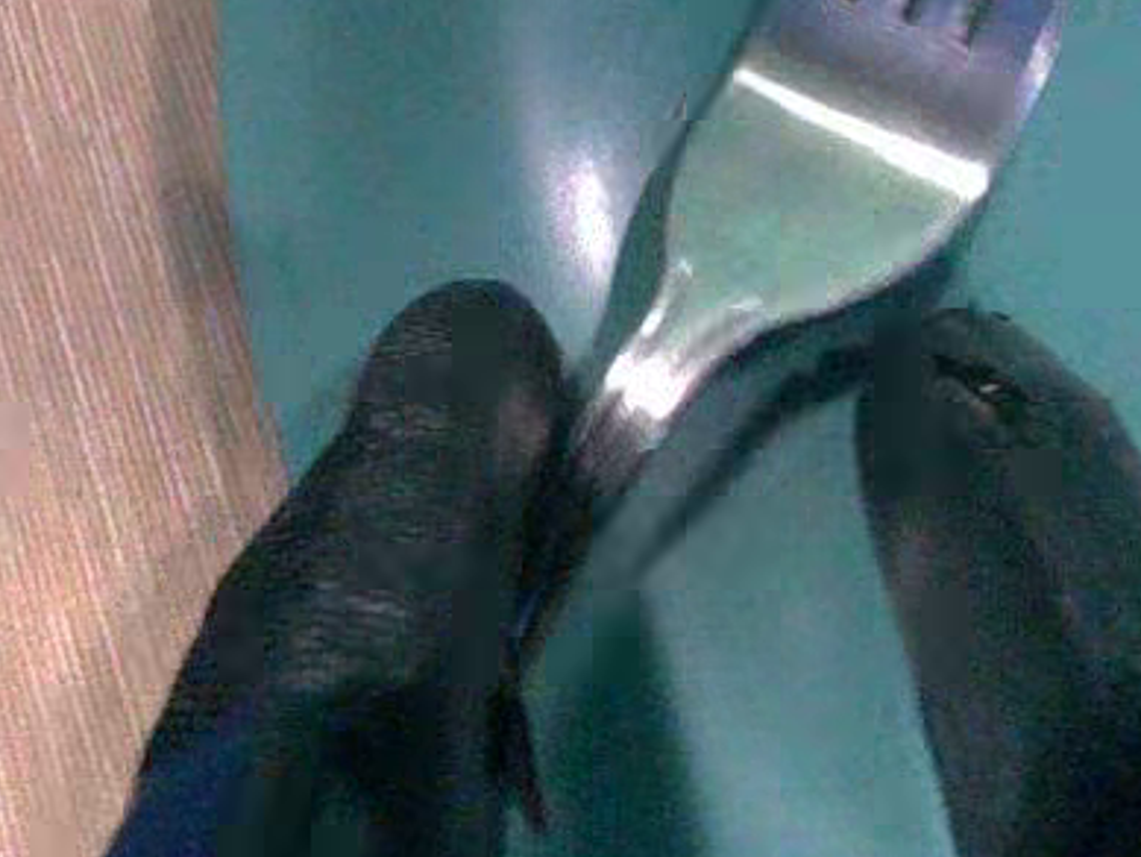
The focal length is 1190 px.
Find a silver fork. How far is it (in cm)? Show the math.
Position in the image: (863, 121)
Edge pixels: (739, 56), (995, 173)
Span in the image = √((995 − 739)² + (173 − 56)²) = 281 px
Actual span ≈ 2.5 cm
Distance from the camera = focal length × actual span ÷ span in the image = 1190 × 2.5 ÷ 281 = 10.6 cm
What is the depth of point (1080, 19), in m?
0.11
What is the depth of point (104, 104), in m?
0.13
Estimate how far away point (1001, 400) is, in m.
0.08
